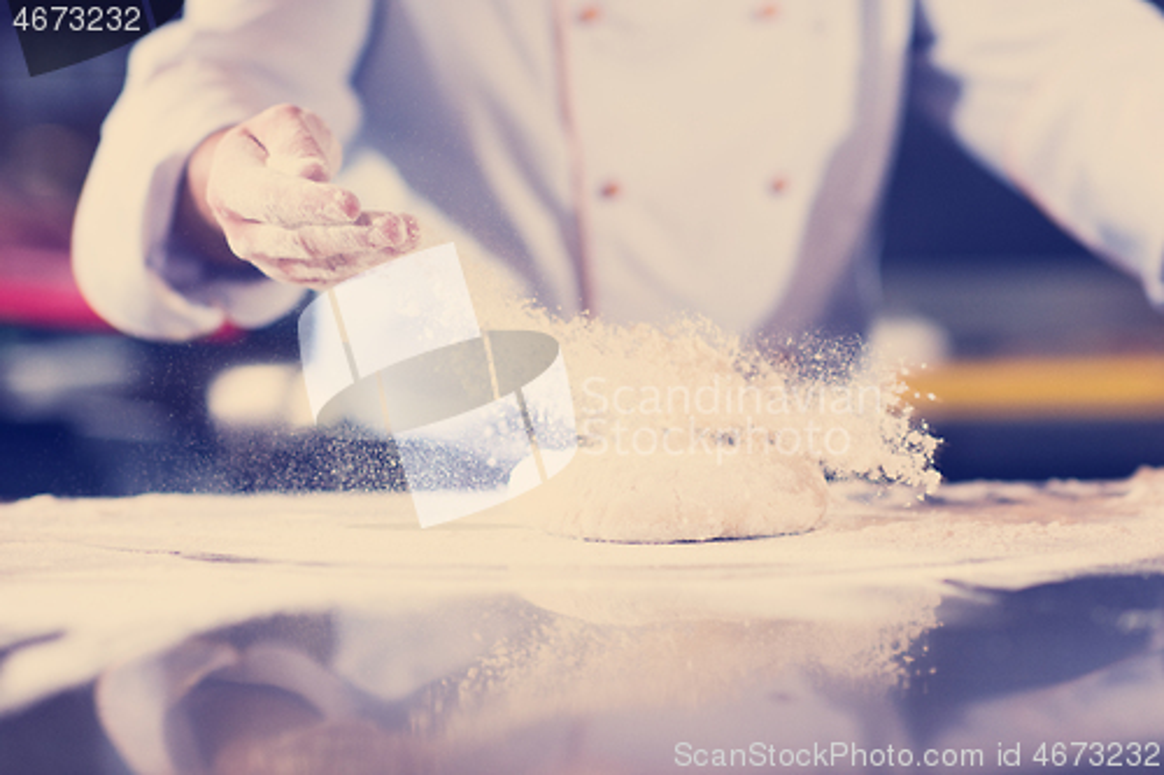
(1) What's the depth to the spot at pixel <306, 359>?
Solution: 100.3 cm.
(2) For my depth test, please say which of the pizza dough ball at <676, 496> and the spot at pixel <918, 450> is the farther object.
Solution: The spot at pixel <918, 450>.
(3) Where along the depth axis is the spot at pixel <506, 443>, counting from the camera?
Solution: 98.3 cm.
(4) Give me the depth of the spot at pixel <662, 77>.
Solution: 98.1 cm.
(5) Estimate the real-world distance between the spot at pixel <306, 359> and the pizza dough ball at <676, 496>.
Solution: 42.0 cm.
